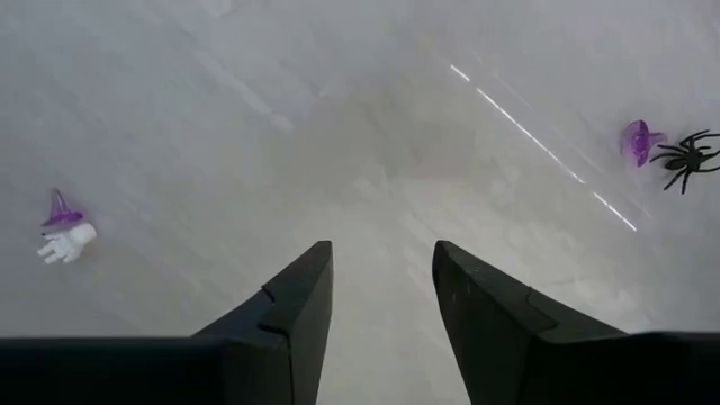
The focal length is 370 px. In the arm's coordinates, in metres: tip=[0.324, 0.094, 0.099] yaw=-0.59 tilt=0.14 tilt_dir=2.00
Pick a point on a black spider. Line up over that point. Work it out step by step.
Black spider: pixel (685, 159)
Where the gripper would land: (397, 183)
Gap right in the picture: about 0.153 m
Gap up in the picture: about 0.016 m
Picture right, in the arm's axes = (cos(yaw), sin(yaw)) = (cos(-0.59), sin(-0.59)) = (0.831, -0.556)
Picture up, in the arm's axes = (-sin(yaw), cos(yaw)) = (0.556, 0.831)
Move = gap right * picture right + gap up * picture up = 0.153 * (0.831, -0.556) + 0.016 * (0.556, 0.831) = (0.136, -0.072) m
New position = tip + move = (0.324, 0.094) + (0.136, -0.072) = (0.460, 0.022) m
Length of the move = sqrt(0.136^2 + (-0.072)^2) = 0.154 m
Already lined up (within 0.02 m)? 0.154 >= 0.02, so no
